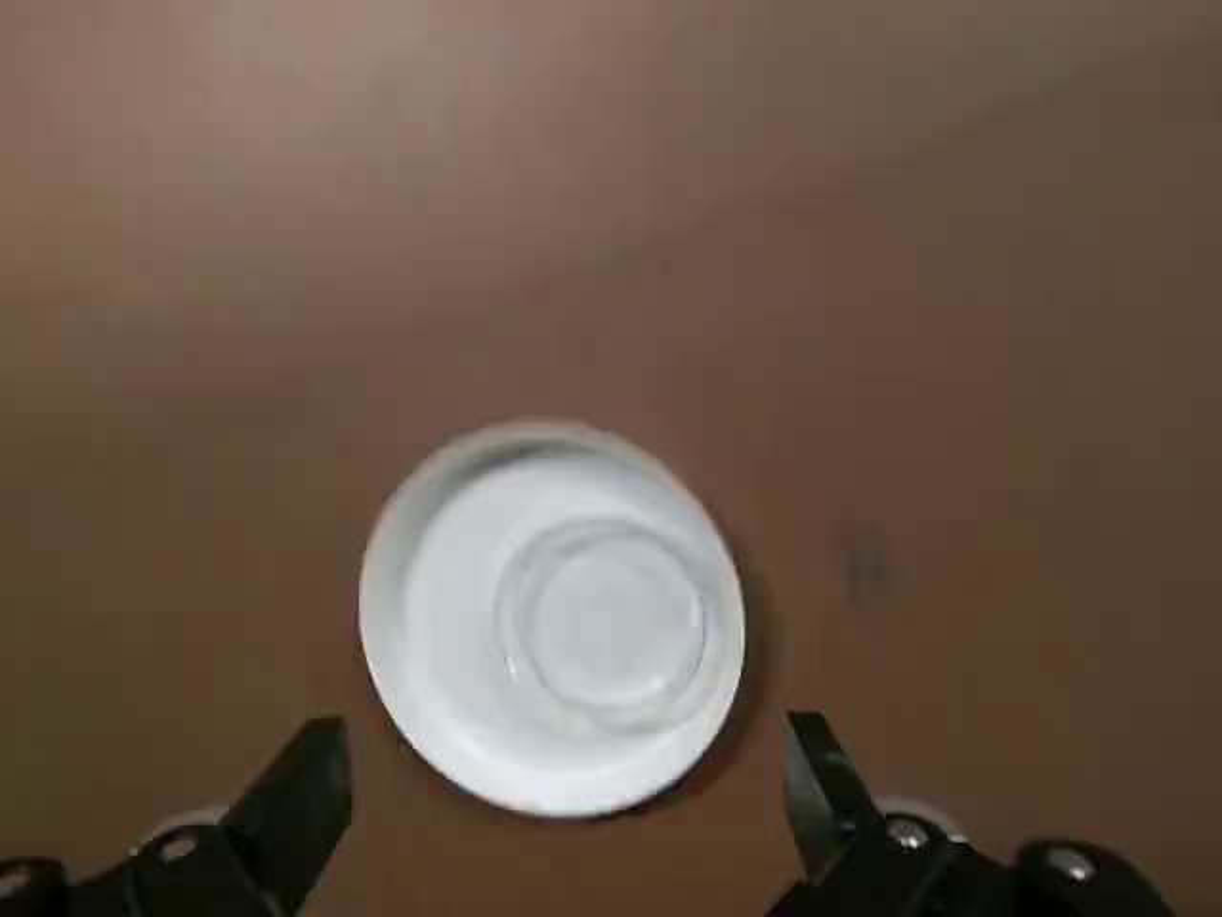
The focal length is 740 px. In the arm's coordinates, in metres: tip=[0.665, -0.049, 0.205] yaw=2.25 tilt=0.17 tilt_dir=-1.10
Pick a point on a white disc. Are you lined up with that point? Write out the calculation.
White disc: at (430, 631)
Where the gripper would land: (666, 544)
Offset right in the image ~ -0.121 m
Offset up in the image ~ -0.048 m
Image right, in the arm's axes = (cos(yaw), sin(yaw)) = (cos(2.25), sin(2.25)) = (-0.628, 0.778)
Image up, in the arm's axes = (-sin(yaw), cos(yaw)) = (-0.778, -0.628)
Move = offset right * image right + offset up * image up = -0.121 * (-0.628, 0.778) + (-0.048) * (-0.778, -0.628) = (0.113, -0.064) m
Goal = tip + move = (0.665, -0.049) + (0.113, -0.064) = (0.778, -0.113) m
Distance to move = sqrt(0.113**2 + (-0.064)**2) = 0.130 m
Lined up (within 0.02 m)? 0.130 >= 0.02, so no
